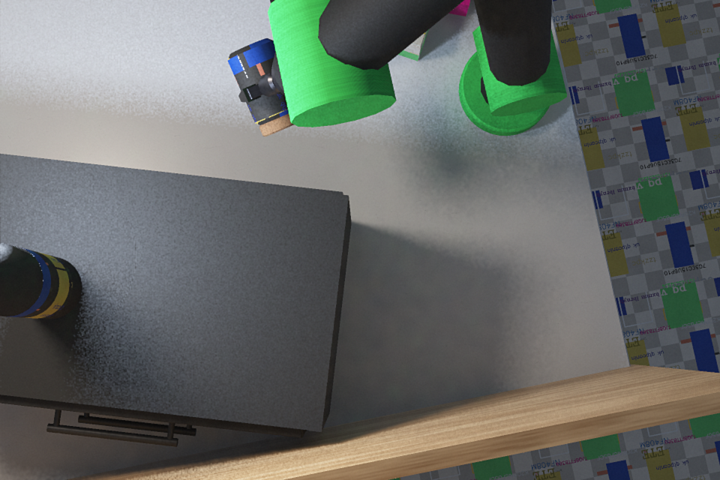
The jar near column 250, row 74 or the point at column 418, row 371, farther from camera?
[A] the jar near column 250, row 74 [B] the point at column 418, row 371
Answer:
[B]
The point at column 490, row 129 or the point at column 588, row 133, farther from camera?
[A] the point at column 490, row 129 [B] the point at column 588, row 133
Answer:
[B]
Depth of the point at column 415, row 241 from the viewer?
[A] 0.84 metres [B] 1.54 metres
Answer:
[B]
